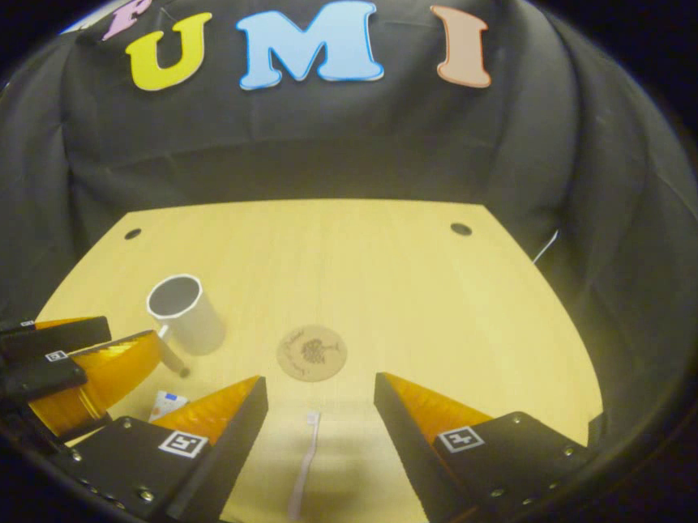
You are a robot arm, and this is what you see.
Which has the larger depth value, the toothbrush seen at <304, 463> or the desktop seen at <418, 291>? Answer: The desktop
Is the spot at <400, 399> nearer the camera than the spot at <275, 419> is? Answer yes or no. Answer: Yes
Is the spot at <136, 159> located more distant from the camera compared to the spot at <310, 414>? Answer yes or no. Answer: Yes
